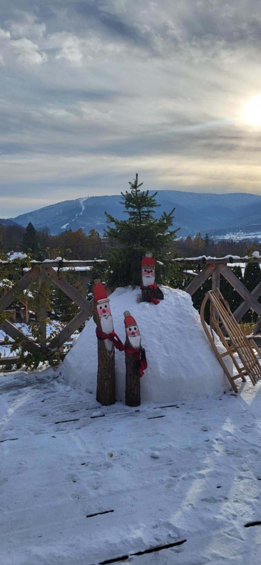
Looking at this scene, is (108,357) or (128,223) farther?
(128,223)

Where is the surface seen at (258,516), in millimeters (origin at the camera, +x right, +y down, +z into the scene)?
(862, 1572, 2525)

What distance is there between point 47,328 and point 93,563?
5.72 metres

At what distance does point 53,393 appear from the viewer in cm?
460

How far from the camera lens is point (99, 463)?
3.13 metres

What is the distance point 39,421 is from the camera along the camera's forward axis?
12.8 feet

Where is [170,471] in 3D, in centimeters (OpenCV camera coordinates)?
(32, 152, 302)

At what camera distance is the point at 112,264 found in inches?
208

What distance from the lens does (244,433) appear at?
11.8 feet

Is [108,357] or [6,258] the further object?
[6,258]

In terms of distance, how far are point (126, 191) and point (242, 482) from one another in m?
3.67

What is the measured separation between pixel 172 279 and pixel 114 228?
1.34 m

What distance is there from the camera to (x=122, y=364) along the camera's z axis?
14.6 feet

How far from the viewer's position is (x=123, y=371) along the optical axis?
4.40m

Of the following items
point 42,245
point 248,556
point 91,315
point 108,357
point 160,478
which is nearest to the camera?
point 248,556

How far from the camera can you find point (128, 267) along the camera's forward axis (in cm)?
527

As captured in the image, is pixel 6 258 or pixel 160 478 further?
pixel 6 258

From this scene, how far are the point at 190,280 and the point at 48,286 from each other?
2534mm

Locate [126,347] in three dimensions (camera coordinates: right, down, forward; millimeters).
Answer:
(-39, 719, 4137)

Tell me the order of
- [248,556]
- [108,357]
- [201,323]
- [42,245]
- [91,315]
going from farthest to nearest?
[42,245], [91,315], [201,323], [108,357], [248,556]

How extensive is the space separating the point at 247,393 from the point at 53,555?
9.87 ft

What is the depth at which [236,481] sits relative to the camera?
2.88m

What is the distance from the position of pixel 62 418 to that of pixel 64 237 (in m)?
66.6
